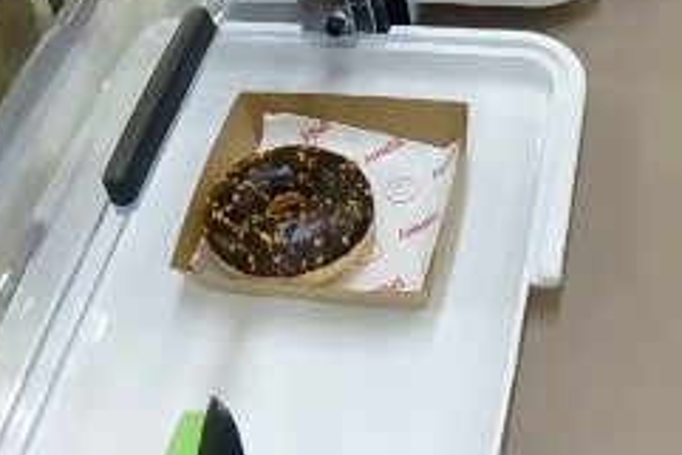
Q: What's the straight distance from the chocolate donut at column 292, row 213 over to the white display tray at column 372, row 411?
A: 0.121 m.
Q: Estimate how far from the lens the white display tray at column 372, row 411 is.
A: 0.480 m.
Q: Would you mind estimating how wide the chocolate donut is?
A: 0.092 m.
